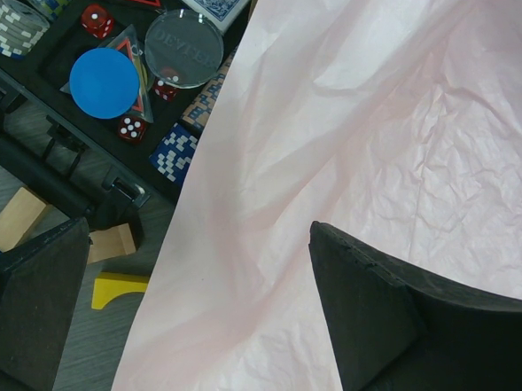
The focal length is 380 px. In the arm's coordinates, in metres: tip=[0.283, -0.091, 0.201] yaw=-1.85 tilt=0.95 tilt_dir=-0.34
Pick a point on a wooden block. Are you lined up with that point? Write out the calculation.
Wooden block: pixel (26, 209)
Spot straight below the gripper: (188, 220)
Error right in the picture ~ -0.123 m
Error up in the picture ~ 0.006 m
Picture right, in the arm's axes = (cos(yaw), sin(yaw)) = (cos(-1.85), sin(-1.85)) = (-0.276, -0.961)
Picture up, in the arm's axes = (-sin(yaw), cos(yaw)) = (0.961, -0.276)
Move = error right * picture right + error up * picture up = -0.123 * (-0.276, -0.961) + 0.006 * (0.961, -0.276) = (0.040, 0.117) m
Goal = tip + move = (0.283, -0.091) + (0.040, 0.117) = (0.323, 0.026) m
Distance to move = sqrt(0.040**2 + 0.117**2) = 0.124 m
Lined up (within 0.02 m)? 0.124 >= 0.02, so no
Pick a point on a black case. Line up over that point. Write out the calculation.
Black case: pixel (12, 81)
Spot straight below the gripper: (188, 220)
Error right in the picture ~ -0.123 m
Error up in the picture ~ 0.098 m
Picture right, in the arm's axes = (cos(yaw), sin(yaw)) = (cos(-1.85), sin(-1.85)) = (-0.276, -0.961)
Picture up, in the arm's axes = (-sin(yaw), cos(yaw)) = (0.961, -0.276)
Move = error right * picture right + error up * picture up = -0.123 * (-0.276, -0.961) + 0.098 * (0.961, -0.276) = (0.128, 0.091) m
Goal = tip + move = (0.283, -0.091) + (0.128, 0.091) = (0.411, 0.000) m
Distance to move = sqrt(0.128**2 + 0.091**2) = 0.157 m
Lined up before the move (within 0.02 m)? 0.157 >= 0.02, so no
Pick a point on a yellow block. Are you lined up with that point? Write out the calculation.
Yellow block: pixel (114, 285)
Spot straight below the gripper: (188, 220)
Error right in the picture ~ -0.053 m
Error up in the picture ~ -0.054 m
Picture right, in the arm's axes = (cos(yaw), sin(yaw)) = (cos(-1.85), sin(-1.85)) = (-0.276, -0.961)
Picture up, in the arm's axes = (-sin(yaw), cos(yaw)) = (0.961, -0.276)
Move = error right * picture right + error up * picture up = -0.053 * (-0.276, -0.961) + (-0.054) * (0.961, -0.276) = (-0.037, 0.066) m
Goal = tip + move = (0.283, -0.091) + (-0.037, 0.066) = (0.246, -0.025) m
Distance to move = sqrt((-0.037)**2 + 0.066**2) = 0.076 m
Lined up (within 0.02 m)? 0.076 >= 0.02, so no
